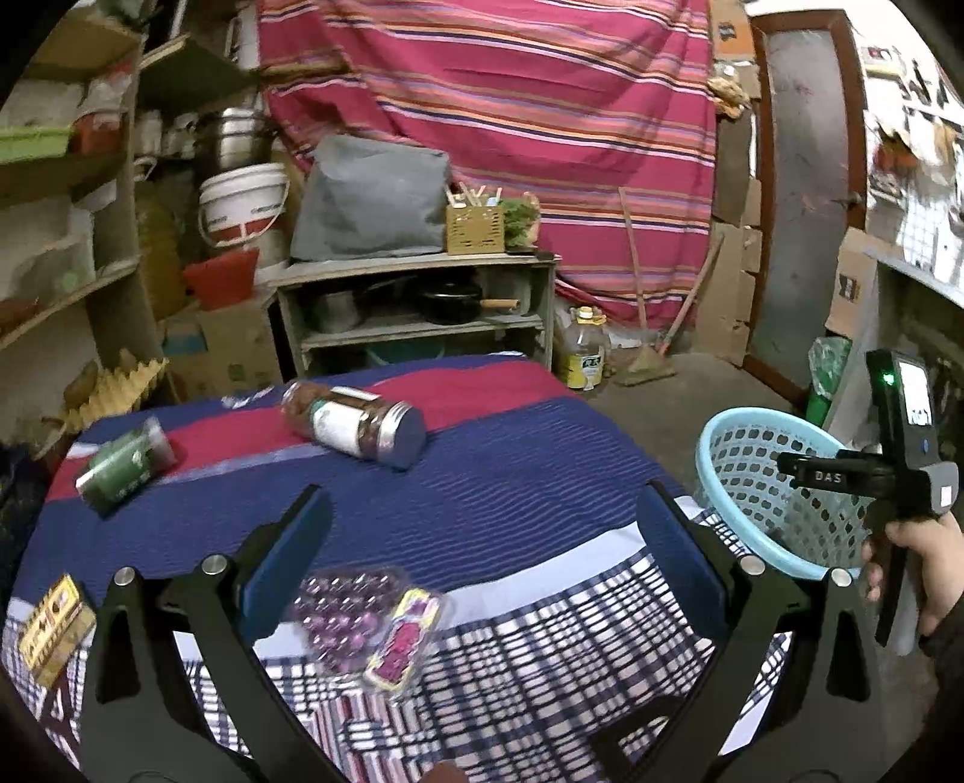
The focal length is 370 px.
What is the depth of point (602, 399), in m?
1.349
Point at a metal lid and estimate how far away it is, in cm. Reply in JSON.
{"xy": [399, 444], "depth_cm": 29.9}
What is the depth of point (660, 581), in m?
0.201
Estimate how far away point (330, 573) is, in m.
0.209
